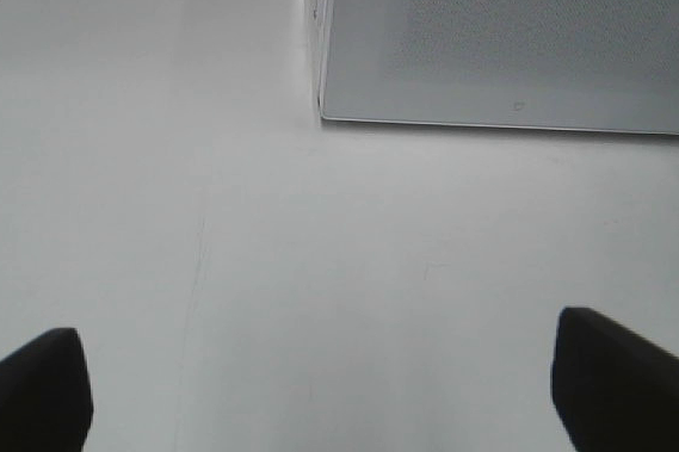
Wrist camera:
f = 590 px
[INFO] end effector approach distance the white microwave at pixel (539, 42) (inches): 16
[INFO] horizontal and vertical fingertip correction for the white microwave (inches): right by 7, up by 1
